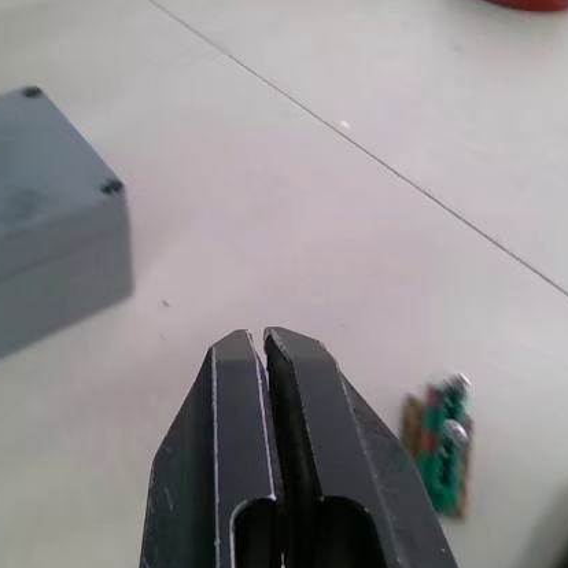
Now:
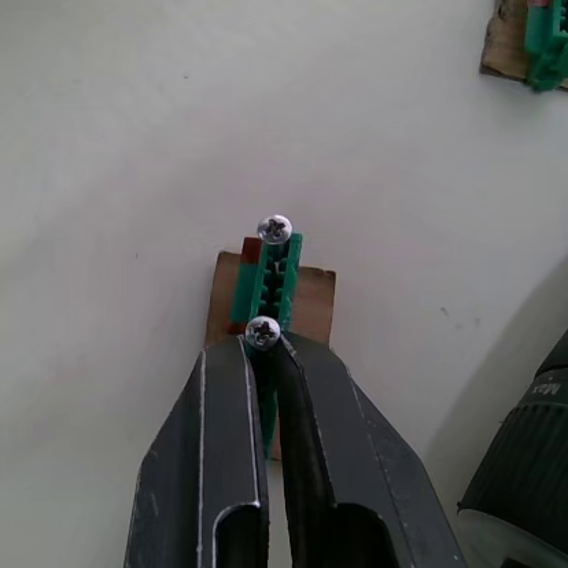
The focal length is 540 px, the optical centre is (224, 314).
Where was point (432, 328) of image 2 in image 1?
out of view
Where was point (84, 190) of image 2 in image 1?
[68, 543]
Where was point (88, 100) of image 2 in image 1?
[86, 458]
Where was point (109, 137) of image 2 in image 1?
[96, 496]
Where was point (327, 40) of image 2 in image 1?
hidden
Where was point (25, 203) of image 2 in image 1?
[19, 549]
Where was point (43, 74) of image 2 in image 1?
[54, 429]
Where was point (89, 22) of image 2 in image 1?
[98, 387]
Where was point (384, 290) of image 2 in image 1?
out of view
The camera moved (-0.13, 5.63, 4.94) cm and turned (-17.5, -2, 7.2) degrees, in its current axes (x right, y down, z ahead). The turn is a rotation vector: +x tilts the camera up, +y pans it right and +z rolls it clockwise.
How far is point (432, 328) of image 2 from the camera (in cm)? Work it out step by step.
Match in image 1: out of view, so can't triangulate
Depth: about 12.6 cm
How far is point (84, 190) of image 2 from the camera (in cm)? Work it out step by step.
Match in image 1: (68, 543)
Lens distortion: small
Without the rotation = (68, 543) rotated by (17.5, 2, -7.2) degrees = (117, 380)
Disparity in y = 380 - 190 = 190 px
Pixels from centre = 380 - 314 = 66 px
Depth = (focal length * move down - pixels from centre * move ahead) / disparity = (540 * 5.63 - 66 * 4.94) / 190 = (3040.2 - 326.04) / 190 = 2714.16 / 190 = 14.3 cm
